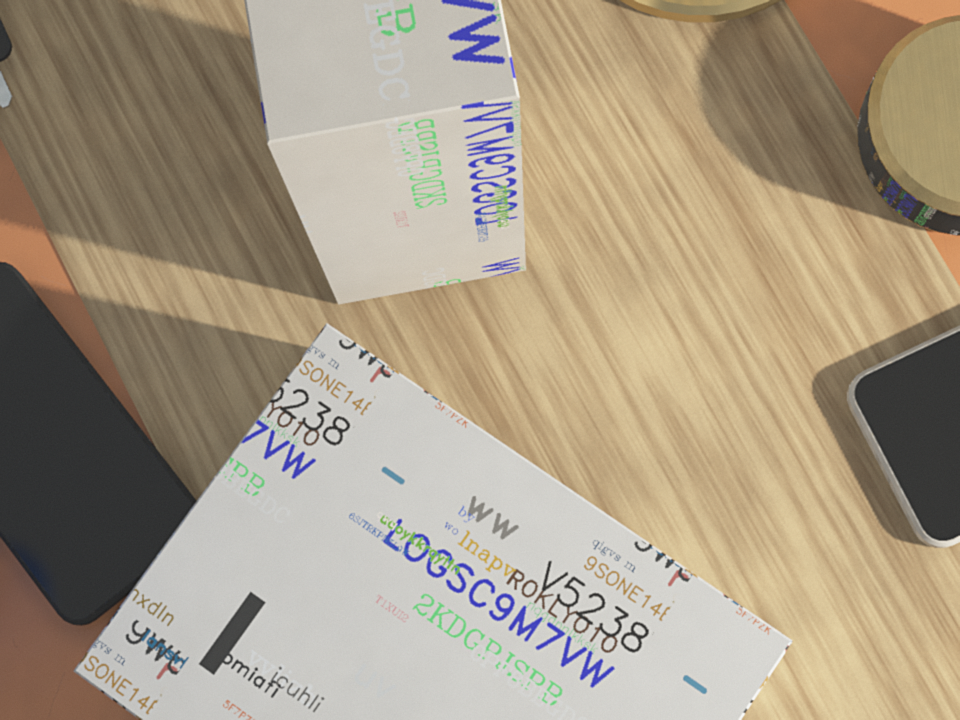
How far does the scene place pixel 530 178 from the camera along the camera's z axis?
2.594 feet

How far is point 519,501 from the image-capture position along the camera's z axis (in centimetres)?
70.4

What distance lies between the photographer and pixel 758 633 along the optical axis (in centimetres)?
69.1

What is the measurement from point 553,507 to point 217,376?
0.527 feet

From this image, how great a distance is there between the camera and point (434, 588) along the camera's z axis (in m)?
0.698

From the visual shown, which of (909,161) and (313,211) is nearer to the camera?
(313,211)

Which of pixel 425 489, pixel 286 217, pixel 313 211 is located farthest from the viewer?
pixel 286 217

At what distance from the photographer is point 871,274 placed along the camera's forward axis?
2.550ft

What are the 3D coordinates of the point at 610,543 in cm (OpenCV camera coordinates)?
(4.8, 6.7, 69.9)

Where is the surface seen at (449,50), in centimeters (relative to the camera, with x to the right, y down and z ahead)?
(-0.9, -9.5, 58.4)

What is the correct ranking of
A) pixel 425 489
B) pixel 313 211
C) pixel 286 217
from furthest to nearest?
pixel 286 217, pixel 425 489, pixel 313 211

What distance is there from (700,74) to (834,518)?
193 mm

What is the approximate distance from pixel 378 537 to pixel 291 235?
15.1 centimetres

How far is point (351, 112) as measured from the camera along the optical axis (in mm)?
581

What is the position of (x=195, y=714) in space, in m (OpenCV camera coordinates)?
(-0.103, 0.128, 0.691)

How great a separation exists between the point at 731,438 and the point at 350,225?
0.188 meters

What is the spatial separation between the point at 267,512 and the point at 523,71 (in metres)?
0.223

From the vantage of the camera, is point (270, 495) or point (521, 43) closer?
point (270, 495)

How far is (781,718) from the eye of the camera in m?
0.741

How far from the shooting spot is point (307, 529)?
2.310ft

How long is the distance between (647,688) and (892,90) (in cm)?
25.7

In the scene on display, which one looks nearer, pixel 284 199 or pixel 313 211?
pixel 313 211

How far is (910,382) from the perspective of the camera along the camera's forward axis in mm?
759
